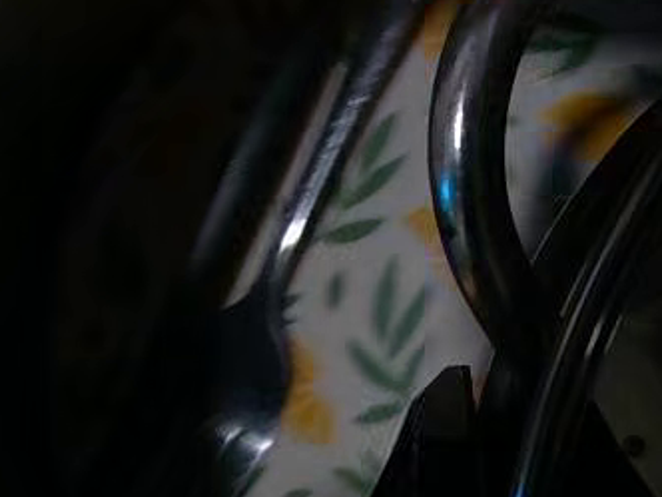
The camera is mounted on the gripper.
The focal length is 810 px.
The picture puts the spot at column 379, row 342 at a depth of 13.4 cm.
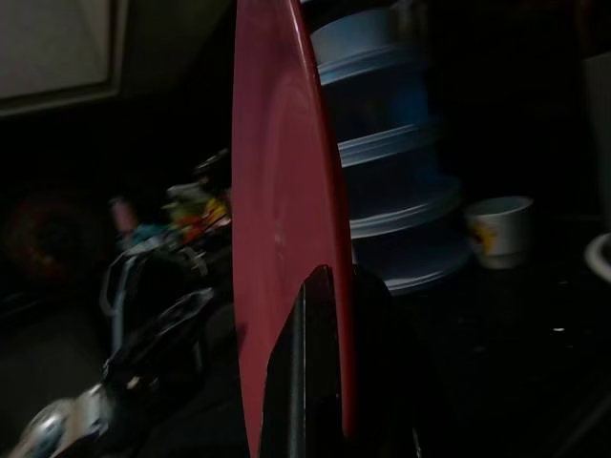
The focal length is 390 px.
The picture puts the spot at column 275, row 376 at a depth of 6.9 cm.
